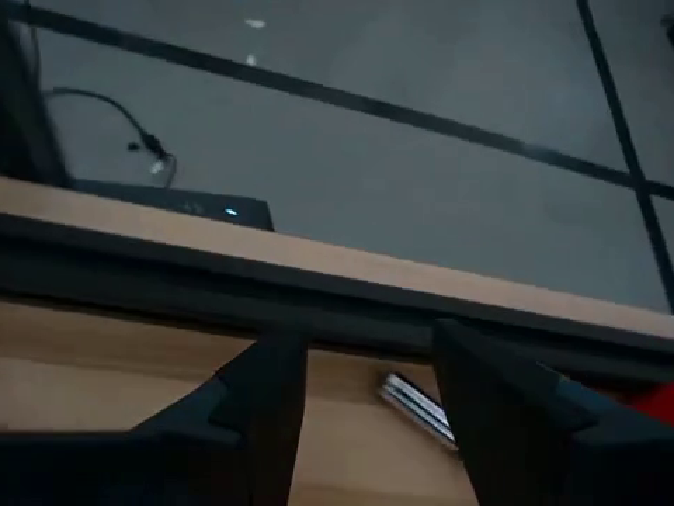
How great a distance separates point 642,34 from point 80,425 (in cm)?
283.5

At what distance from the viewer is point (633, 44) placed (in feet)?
7.06

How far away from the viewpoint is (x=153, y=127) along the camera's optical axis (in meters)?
1.09

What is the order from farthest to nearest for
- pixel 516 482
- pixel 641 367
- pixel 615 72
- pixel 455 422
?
pixel 615 72 → pixel 641 367 → pixel 455 422 → pixel 516 482

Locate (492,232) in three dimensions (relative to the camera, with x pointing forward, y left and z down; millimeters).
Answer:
(1302, -440, -58)

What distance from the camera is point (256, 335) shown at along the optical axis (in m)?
0.15

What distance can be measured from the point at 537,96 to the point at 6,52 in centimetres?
189.0

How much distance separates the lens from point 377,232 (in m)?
1.17

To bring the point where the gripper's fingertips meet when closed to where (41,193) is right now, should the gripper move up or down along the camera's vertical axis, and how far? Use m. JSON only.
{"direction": "up", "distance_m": 0.039}

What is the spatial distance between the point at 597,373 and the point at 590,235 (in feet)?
4.78

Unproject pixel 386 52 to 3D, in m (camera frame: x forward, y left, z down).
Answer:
(1.582, -0.172, -0.694)

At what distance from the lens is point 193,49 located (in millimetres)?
1282

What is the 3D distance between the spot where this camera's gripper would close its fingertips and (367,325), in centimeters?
3.7

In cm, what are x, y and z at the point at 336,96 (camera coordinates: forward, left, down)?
(138.2, 0.3, -47.5)

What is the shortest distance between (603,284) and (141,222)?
1462 millimetres

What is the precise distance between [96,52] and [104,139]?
0.995ft

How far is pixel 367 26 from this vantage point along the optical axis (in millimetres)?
1620

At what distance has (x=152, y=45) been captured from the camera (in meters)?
1.24

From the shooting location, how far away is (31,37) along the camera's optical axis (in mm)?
1112

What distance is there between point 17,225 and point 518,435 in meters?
0.14

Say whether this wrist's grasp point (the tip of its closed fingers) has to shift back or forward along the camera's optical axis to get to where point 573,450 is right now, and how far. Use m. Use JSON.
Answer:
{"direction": "back", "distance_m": 0.054}

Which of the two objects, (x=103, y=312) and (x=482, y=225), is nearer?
(x=103, y=312)

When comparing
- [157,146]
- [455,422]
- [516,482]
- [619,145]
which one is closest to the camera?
[516,482]

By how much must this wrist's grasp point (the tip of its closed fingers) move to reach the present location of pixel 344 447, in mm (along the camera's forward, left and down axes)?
(34, 5, 42)

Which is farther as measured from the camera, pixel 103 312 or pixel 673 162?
pixel 673 162

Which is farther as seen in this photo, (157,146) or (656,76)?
(656,76)

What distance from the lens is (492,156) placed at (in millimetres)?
1452
